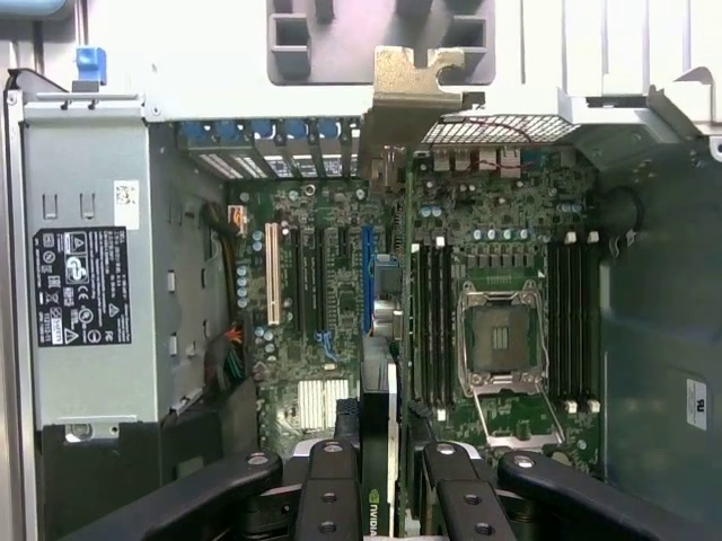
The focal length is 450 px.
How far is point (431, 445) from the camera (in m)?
0.11
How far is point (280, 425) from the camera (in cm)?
38.8
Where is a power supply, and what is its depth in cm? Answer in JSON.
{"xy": [91, 306], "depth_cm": 23.9}
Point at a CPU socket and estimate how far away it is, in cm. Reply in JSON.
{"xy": [501, 338], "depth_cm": 39.3}
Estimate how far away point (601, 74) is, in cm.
41.2
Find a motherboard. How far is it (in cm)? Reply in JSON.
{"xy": [327, 338], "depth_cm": 38.0}
